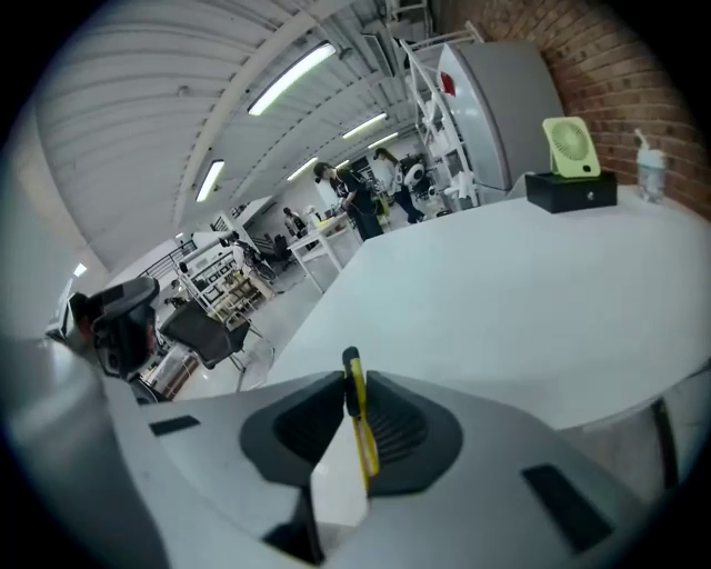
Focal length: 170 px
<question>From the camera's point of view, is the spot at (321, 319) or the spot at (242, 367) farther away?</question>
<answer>spot at (242, 367)</answer>
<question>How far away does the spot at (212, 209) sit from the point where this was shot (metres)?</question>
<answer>3.54</answer>
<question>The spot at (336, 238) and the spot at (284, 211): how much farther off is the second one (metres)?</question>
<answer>2.05</answer>
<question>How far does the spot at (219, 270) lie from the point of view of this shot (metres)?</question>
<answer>3.36</answer>
